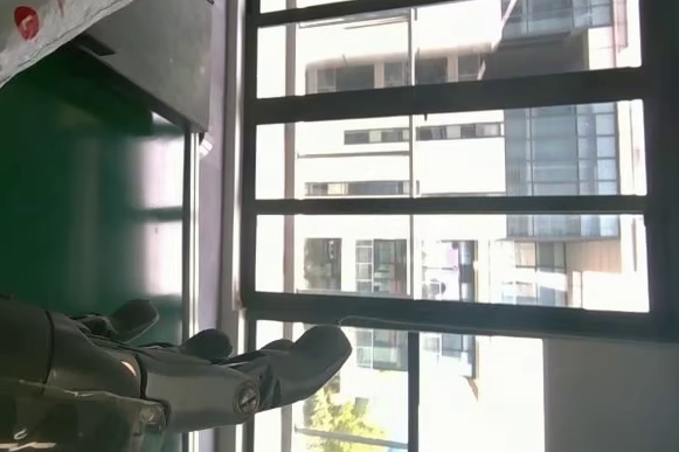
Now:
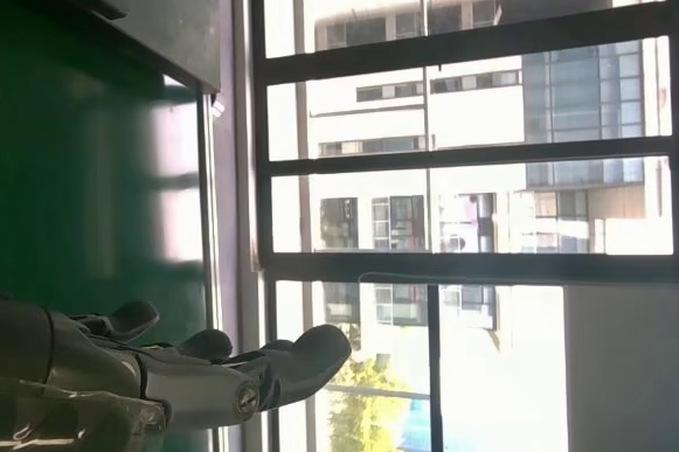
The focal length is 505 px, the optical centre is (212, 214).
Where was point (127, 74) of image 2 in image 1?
[116, 107]
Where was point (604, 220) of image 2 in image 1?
[582, 272]
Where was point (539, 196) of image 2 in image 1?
[519, 246]
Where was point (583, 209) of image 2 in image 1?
[561, 261]
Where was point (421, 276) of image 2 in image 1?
[402, 322]
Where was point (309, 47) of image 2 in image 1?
[299, 89]
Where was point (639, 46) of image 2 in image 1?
[615, 106]
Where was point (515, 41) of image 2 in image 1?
[498, 95]
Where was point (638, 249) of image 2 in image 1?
[615, 304]
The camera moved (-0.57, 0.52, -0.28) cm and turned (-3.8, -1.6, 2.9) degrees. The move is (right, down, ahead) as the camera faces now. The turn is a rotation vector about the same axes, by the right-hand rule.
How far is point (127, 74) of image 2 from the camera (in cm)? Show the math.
Same point in image 1: (116, 107)
Lens distortion: small
Without the rotation = (116, 107) rotated by (3.8, 1.6, -2.9) degrees = (123, 77)
Shift in x = 123 - 127 = -4 px, too small to triangulate
Depth by eye ~ 71.9 cm
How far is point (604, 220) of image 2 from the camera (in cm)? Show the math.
Same point in image 1: (582, 272)
Lens distortion: small
Without the rotation = (582, 272) rotated by (3.8, 1.6, -2.9) degrees = (604, 220)
Shift in x = 604 - 604 = 0 px, too small to triangulate
Depth by eye ~ 212.5 cm
